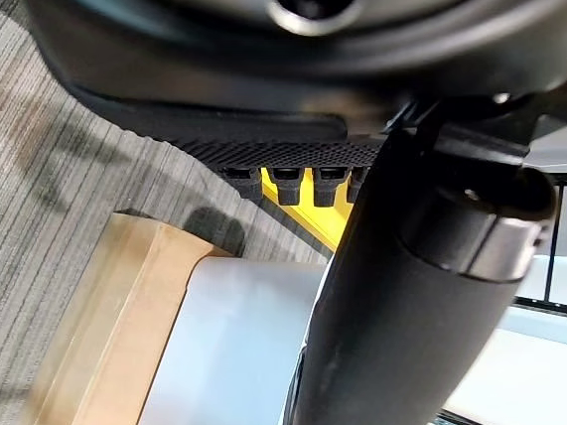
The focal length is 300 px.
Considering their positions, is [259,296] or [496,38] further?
[259,296]

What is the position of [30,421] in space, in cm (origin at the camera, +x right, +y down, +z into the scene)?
(-41.8, 34.7, 51.2)

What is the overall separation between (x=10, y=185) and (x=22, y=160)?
0.149ft

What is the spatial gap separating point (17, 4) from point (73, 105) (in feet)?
0.548

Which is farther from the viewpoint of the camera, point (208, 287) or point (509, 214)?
point (208, 287)

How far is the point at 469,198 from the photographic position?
5.0cm

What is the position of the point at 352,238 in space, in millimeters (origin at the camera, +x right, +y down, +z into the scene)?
(15, 6, 66)

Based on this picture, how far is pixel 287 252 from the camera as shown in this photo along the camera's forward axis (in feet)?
3.364

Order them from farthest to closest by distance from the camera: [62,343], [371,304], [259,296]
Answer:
[62,343], [259,296], [371,304]

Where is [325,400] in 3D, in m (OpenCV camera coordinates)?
(0.012, 0.052, 0.081)

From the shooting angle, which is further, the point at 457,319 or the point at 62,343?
the point at 62,343

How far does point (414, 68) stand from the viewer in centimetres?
4.5

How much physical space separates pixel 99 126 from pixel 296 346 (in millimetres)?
556

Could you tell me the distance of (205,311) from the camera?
52.3 centimetres

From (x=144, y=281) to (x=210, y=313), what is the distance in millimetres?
123

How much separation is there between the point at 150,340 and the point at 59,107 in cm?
44.3

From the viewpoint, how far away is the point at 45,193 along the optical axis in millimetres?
571

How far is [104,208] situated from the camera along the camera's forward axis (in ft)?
2.087

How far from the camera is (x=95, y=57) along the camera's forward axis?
0.174 ft

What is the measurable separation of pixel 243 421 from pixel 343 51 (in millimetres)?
460

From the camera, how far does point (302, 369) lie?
0.294ft

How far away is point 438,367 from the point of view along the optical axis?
6.3cm

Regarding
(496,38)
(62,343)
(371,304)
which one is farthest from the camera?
(62,343)
